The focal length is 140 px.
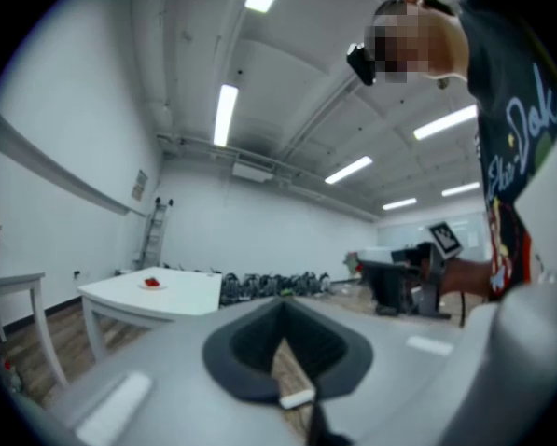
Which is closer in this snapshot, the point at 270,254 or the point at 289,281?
the point at 289,281

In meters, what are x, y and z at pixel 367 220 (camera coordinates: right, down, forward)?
(4.310, -0.137, 6.155)

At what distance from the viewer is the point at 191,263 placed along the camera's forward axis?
10.000 feet

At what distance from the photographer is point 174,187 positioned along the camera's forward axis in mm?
3126

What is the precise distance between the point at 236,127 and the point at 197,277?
310.6 centimetres

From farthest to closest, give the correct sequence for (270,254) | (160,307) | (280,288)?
(270,254) > (280,288) > (160,307)

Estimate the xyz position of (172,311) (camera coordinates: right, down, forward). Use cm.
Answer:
(-38.7, 31.5, 38.7)

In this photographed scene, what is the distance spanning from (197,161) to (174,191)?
102.2cm

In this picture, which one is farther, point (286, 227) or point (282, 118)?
point (286, 227)

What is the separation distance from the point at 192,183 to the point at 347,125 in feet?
13.06

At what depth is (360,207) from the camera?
17.755 ft

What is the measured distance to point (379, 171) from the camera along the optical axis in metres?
3.86

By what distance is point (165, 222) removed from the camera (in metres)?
2.90

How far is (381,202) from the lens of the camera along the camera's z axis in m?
5.98

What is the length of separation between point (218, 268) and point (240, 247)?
0.76 metres

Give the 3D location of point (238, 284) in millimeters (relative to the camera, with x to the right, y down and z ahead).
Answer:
(-843, 1273, 2735)

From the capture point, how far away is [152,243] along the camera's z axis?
2.69 metres

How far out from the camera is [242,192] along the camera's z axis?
12.702 ft

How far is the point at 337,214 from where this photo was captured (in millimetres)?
5273

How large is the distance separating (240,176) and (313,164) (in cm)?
223.8

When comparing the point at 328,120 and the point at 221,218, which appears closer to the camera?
the point at 328,120

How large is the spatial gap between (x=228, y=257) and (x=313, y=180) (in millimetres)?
3536

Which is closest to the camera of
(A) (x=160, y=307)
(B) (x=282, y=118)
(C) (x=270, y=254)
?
(A) (x=160, y=307)
